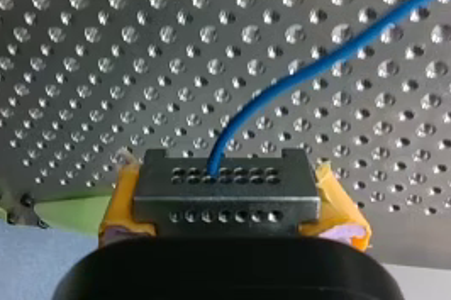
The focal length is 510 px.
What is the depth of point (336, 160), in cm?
28.8
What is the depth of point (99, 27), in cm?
25.5
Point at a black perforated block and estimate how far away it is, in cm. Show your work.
Position in the image: (228, 187)
Edge pixels: (134, 191), (317, 191)
Size in pixels = 317 - 134 = 183 px
True size ≈ 4.2 cm
Distance = focal length · true size / size in pixels = 510 · 4.2 / 183 = 11.7 cm
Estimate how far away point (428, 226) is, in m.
0.315
